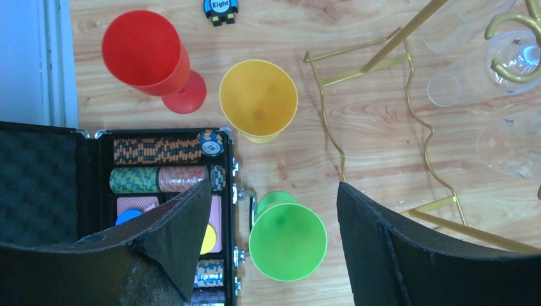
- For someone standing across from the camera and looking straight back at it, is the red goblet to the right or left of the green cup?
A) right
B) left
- A
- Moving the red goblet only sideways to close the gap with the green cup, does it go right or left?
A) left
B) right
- B
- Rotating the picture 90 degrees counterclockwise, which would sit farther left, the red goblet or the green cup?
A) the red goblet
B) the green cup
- A
